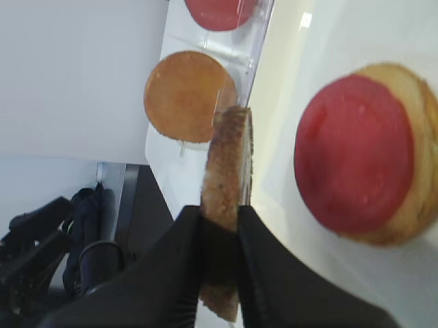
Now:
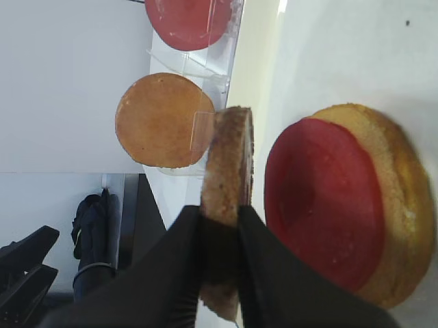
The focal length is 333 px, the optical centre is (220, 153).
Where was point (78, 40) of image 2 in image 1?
[91, 29]
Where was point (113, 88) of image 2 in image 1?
[122, 78]
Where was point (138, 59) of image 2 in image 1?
[148, 51]
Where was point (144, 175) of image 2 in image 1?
[146, 166]
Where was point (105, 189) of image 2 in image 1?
[100, 183]
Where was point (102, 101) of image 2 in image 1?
[110, 90]
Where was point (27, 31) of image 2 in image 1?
[42, 16]
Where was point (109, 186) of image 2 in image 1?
[104, 180]
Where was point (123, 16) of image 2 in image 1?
[137, 9]
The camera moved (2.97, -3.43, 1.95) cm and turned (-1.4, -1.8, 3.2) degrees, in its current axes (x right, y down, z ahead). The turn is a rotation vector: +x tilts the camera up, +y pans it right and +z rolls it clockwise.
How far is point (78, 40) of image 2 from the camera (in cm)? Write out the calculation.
Match in image 1: (91, 29)
Lens distortion: small
Corrected for the turn = (91, 29) rotated by (1.4, 1.8, -3.2) degrees = (95, 28)
Shift in x = 95 - 78 = 17 px
Pixels from centre = 95 - 220 = -125 px
Depth = (focal length · move right - pixels from centre · move ahead) / shift = (333 · 2.97 - (-125) · 1.95) / 17 = (989.01 - (-243.75)) / 17 = 1232.76 / 17 = 72.5 cm
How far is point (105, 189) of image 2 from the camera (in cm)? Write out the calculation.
Match in image 1: (100, 183)
Lens distortion: small
Corrected for the turn = (100, 183) rotated by (1.4, 1.8, -3.2) degrees = (114, 181)
Shift in x = 114 - 105 = 9 px, too small to triangulate
Depth ≈ 148.1 cm
